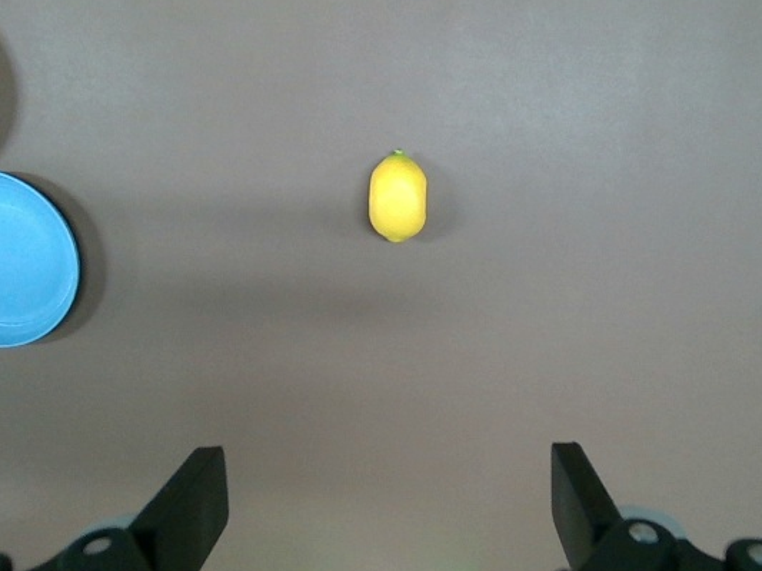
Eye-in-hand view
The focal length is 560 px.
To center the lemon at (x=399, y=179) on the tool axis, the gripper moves 1.2 cm left and 8.4 cm up.
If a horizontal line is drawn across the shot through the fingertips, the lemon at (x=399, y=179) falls above it.
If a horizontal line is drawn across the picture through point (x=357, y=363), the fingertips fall below it.
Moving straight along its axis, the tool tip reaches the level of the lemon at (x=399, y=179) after 37.7 cm.
